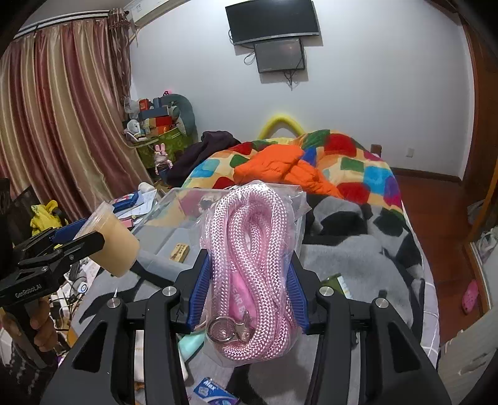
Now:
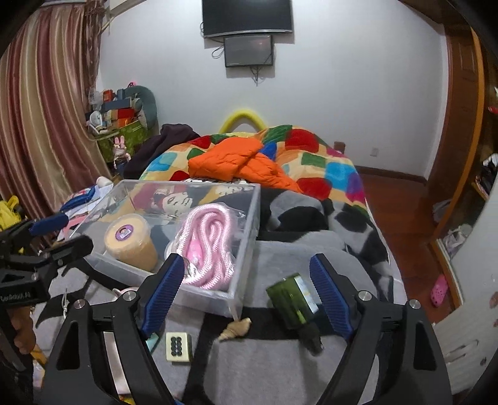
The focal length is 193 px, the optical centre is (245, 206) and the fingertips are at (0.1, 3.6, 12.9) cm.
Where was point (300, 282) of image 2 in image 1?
[341, 281]
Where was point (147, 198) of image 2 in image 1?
[194, 204]
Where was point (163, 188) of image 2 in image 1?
[209, 194]
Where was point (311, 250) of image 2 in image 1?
[350, 252]
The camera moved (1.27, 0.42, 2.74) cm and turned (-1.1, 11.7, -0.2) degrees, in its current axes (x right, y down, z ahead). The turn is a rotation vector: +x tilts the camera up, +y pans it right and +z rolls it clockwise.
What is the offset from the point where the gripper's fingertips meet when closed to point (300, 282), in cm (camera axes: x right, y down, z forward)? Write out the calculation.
Match in image 1: (341, 281)
Lens distortion: too large to triangulate
Depth ≈ 18.0 cm
Right of the camera ≈ 5.6 cm
Down from the camera ≈ 7.7 cm
Offset = (right, down, depth) - fingertips = (5.6, 7.7, 18.0) - (0.1, 3.6, 12.9) = (5.5, 4.1, 5.1) cm
Would closing now pinch that exact spot? no
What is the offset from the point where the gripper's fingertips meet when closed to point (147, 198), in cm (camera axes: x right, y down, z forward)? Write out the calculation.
Match in image 1: (194, 204)
Lens distortion: small
Corrected for the turn = (194, 204) rotated by (1.1, -11.7, 0.2) degrees = (149, 200)
Disparity in x = 149 - 147 = 2 px, too small to triangulate
Depth ≈ 31.2 cm
Right of the camera ≈ -17.3 cm
Down from the camera ≈ -1.4 cm
Offset = (right, down, depth) - fingertips = (-17.3, -1.4, 31.2) - (0.1, 3.6, 12.9) = (-17.4, -5.0, 18.3) cm
Would closing now pinch that exact spot? no
